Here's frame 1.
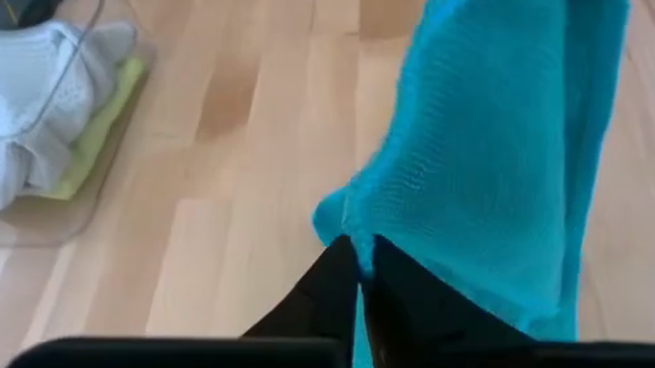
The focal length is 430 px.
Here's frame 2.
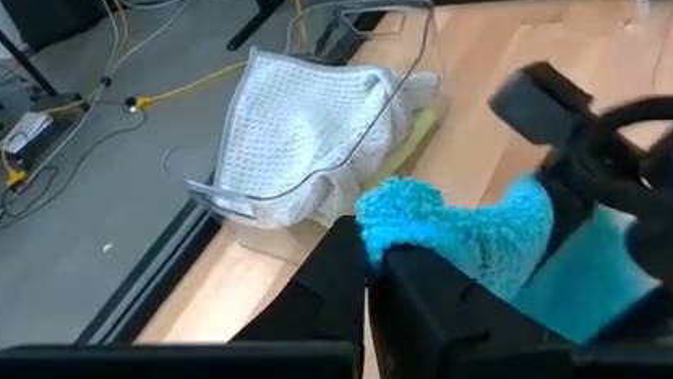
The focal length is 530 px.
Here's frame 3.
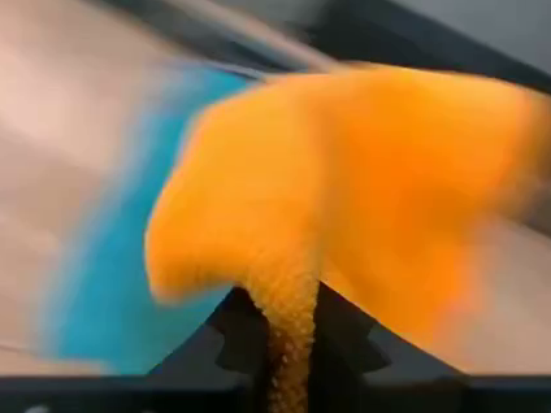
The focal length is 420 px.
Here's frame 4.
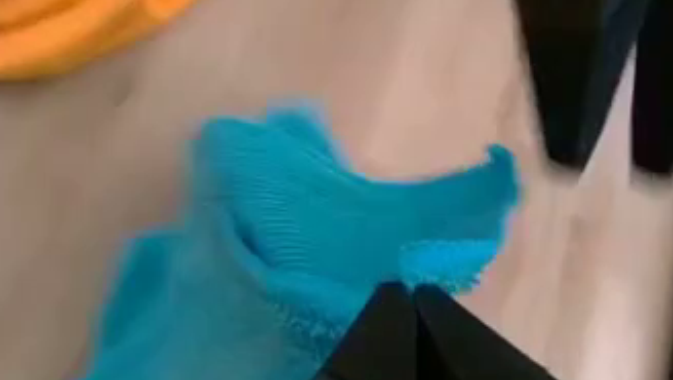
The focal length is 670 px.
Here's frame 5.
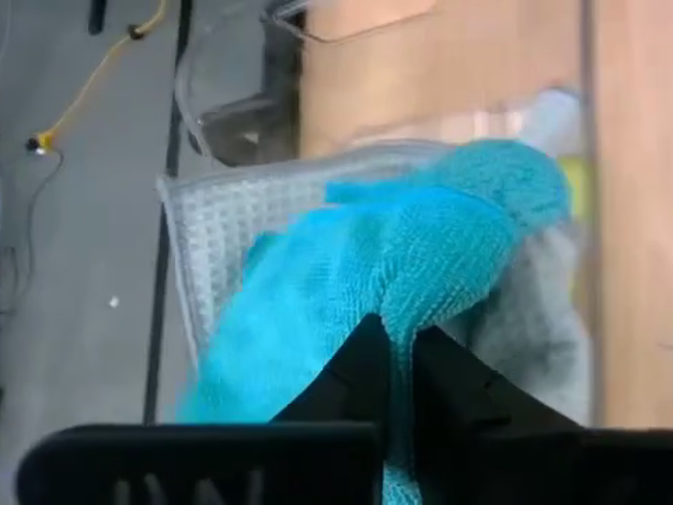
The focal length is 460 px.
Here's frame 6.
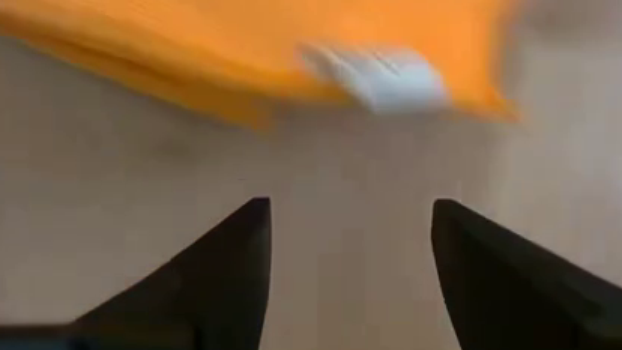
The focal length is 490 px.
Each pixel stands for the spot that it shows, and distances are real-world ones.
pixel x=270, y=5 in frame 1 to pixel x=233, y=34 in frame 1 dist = 2.1 inches
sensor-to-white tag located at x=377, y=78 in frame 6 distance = 4.6 inches
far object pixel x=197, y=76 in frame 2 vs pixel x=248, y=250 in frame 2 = pixel x=197, y=76 in frame 2
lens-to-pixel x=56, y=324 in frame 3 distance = 10.1 inches
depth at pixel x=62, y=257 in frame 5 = 84.7 inches
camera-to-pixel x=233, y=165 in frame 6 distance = 5.3 inches
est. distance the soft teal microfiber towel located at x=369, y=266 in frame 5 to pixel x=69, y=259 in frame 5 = 92.6 inches
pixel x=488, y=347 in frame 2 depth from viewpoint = 2.3 inches
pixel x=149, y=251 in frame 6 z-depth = 5.4 inches
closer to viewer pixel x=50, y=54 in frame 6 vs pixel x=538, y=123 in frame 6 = pixel x=50, y=54 in frame 6
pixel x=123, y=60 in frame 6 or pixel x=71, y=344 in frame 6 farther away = pixel x=123, y=60 in frame 6
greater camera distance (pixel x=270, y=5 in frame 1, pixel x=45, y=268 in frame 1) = pixel x=270, y=5 in frame 1
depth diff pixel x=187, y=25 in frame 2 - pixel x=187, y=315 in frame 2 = 126.0 inches
